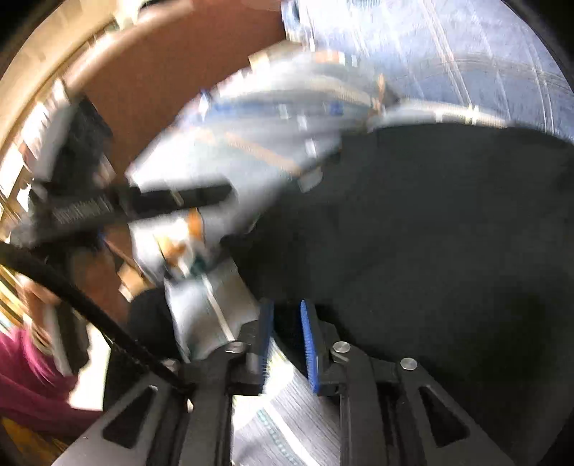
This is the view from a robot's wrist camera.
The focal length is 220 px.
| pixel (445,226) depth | 0.113 metres. |
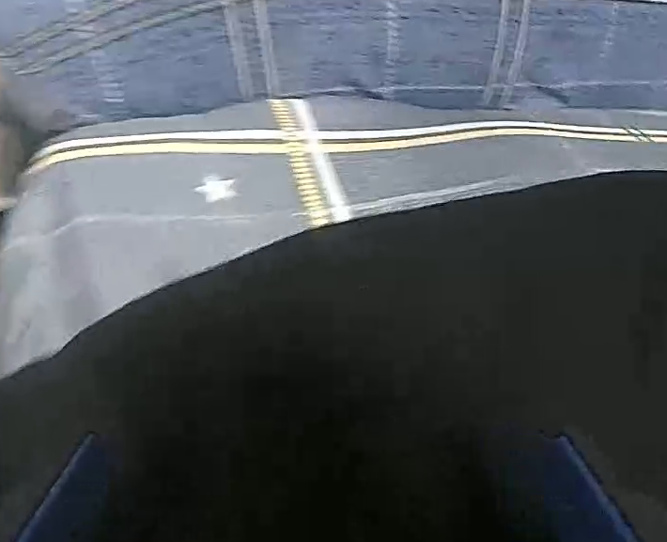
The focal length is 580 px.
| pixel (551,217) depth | 0.228 metres. |
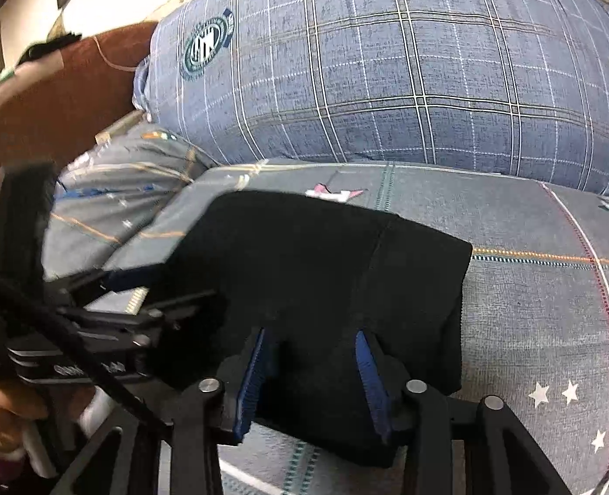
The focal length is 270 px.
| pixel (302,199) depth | 0.188 metres. |
